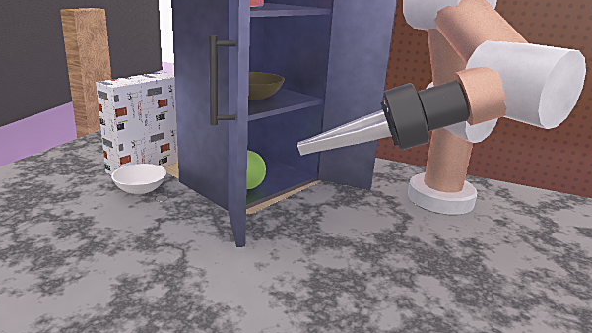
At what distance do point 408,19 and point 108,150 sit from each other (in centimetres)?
61.1

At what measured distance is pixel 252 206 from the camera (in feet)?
2.67

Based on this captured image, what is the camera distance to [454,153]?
811 mm

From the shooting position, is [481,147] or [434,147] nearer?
[434,147]

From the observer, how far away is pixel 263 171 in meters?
0.84

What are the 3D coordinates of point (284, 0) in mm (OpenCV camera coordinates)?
(-24, -327, 871)

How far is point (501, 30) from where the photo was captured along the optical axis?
587 millimetres

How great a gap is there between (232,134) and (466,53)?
1.133 feet

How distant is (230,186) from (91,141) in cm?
53.9

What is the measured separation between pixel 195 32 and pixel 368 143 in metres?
0.38

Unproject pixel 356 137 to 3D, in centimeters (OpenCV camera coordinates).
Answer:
(7.9, -3.9, 59.6)

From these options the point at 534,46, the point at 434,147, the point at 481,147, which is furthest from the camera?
the point at 481,147

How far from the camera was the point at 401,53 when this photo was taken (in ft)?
4.19

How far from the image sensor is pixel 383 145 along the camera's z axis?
138.8cm

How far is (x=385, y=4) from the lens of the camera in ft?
2.54

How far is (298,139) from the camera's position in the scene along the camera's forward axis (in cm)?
93.9
